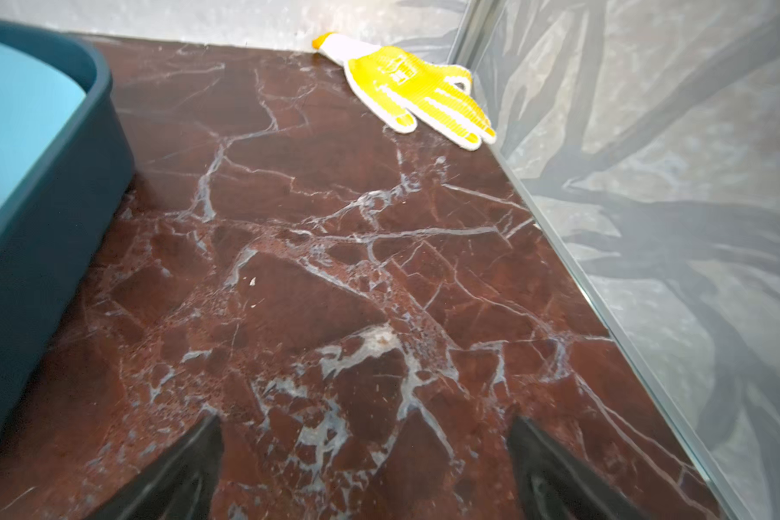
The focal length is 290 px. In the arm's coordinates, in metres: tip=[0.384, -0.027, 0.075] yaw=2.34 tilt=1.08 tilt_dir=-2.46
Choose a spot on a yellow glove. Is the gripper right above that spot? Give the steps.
Yellow glove: pixel (421, 94)
Spot straight below the gripper: (344, 447)
Gap right in the image: about 0.069 m
Gap up in the image: about 0.317 m
Image right, in the arm's axes = (cos(yaw), sin(yaw)) = (cos(2.34), sin(2.34)) = (-0.696, 0.718)
Image up, in the arm's axes = (-sin(yaw), cos(yaw)) = (-0.718, -0.696)
Move = gap right * image right + gap up * image up = 0.069 * (-0.696, 0.718) + 0.317 * (-0.718, -0.696) = (-0.276, -0.171) m
Goal = tip + move = (0.384, -0.027) + (-0.276, -0.171) = (0.108, -0.198) m
Length of the move = sqrt((-0.276)^2 + (-0.171)^2) = 0.325 m
Lined up (within 0.02 m)? 0.325 >= 0.02, so no
